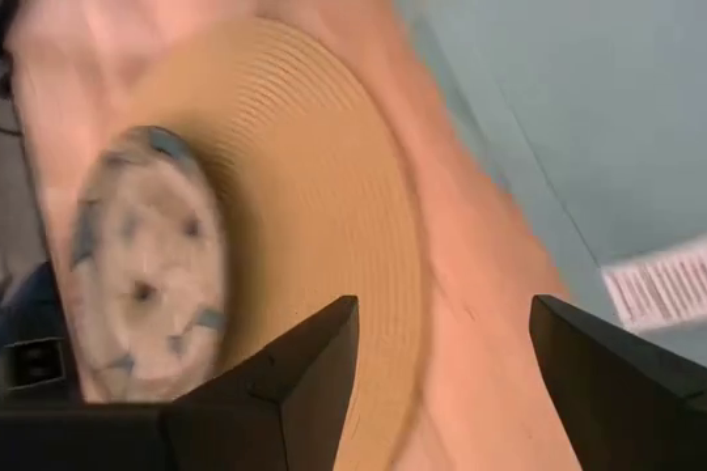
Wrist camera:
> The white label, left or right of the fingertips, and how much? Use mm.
Centering the tool tip on the white label calls for a sideways translation of 89 millimetres right.
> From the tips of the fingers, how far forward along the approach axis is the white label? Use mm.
In the gripper's forward direction, the gap from the tips to the white label measures 46 millimetres.
